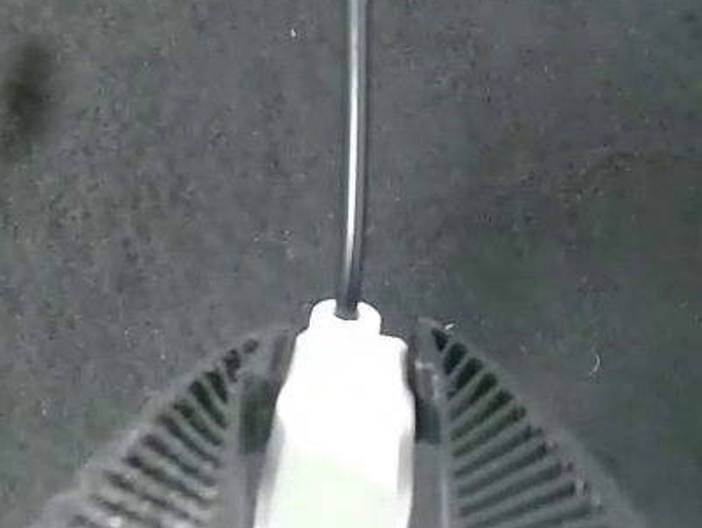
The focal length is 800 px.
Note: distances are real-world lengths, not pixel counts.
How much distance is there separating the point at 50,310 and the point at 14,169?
36 millimetres

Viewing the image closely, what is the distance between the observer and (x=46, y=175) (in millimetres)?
201

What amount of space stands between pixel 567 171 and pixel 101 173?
11.3 cm

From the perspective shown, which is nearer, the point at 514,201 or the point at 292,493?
the point at 292,493

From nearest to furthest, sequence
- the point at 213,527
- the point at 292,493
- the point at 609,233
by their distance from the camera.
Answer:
the point at 213,527
the point at 292,493
the point at 609,233

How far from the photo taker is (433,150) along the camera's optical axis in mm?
189

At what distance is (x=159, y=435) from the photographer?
0.10m

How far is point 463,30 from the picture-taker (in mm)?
190

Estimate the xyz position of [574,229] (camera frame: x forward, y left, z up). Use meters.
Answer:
(0.183, -0.052, 0.008)

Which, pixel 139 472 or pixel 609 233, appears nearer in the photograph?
pixel 139 472

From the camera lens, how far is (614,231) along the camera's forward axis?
0.595ft

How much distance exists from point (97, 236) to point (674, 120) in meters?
0.14

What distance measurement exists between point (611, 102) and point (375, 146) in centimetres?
5.6

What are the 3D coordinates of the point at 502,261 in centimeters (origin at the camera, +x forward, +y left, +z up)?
(18.5, -3.5, 0.1)

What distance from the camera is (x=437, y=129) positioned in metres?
0.19

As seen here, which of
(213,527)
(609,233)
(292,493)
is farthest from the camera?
(609,233)

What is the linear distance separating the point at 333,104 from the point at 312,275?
0.137 feet

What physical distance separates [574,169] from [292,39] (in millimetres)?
75

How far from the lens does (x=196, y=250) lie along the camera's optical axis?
195 mm

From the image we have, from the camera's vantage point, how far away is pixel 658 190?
0.18m

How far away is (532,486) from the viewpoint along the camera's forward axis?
93 millimetres

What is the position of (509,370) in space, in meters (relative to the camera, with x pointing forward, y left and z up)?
(0.183, -0.036, -0.024)

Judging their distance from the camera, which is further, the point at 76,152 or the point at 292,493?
the point at 76,152
